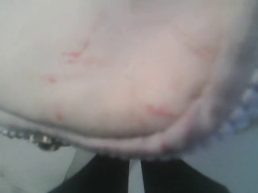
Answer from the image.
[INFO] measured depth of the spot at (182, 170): 0.068 meters
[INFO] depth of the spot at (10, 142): 0.191 meters
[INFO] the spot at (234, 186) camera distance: 0.119 meters
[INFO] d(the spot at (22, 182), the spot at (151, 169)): 0.162 meters
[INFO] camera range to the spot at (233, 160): 0.121 meters
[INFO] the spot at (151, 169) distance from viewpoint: 0.070 meters
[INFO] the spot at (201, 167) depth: 0.126 meters
